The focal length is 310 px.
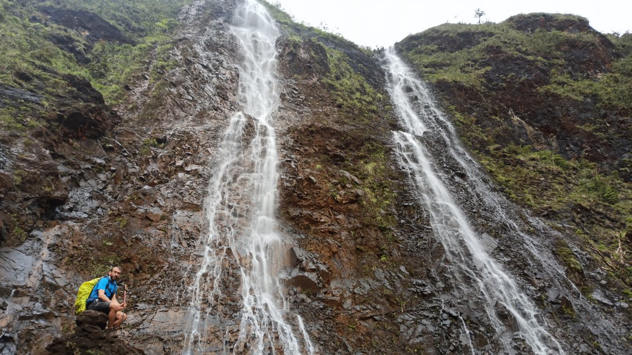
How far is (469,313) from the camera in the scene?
819 cm

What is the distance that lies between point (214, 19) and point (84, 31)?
9648 millimetres

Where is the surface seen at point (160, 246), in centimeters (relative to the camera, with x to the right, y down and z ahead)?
(-419, 187, 838)

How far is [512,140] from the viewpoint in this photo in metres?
16.0

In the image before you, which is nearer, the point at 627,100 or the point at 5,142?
the point at 5,142

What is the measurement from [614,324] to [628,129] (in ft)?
36.0

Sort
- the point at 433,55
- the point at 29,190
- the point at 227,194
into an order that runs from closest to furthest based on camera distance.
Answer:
the point at 29,190
the point at 227,194
the point at 433,55

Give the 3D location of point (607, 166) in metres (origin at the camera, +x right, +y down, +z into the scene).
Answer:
(12.67, -0.46, 13.51)

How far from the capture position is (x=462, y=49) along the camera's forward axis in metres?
25.6

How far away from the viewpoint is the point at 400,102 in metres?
20.1

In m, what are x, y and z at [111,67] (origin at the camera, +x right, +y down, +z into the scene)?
(-10.47, -5.63, 15.85)

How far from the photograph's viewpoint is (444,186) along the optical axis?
12.7m

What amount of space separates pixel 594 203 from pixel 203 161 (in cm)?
1486

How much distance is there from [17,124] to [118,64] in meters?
9.02

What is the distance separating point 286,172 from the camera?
461 inches

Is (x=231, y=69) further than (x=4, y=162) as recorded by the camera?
Yes

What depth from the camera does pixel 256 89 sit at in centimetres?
1795

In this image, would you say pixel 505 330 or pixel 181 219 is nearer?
pixel 505 330

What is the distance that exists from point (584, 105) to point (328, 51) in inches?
672

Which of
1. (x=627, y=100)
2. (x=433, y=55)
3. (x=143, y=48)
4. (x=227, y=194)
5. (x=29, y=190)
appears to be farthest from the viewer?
(x=433, y=55)

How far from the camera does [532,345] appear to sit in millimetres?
7555

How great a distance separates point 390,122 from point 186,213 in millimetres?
11942

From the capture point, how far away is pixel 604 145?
1423 cm
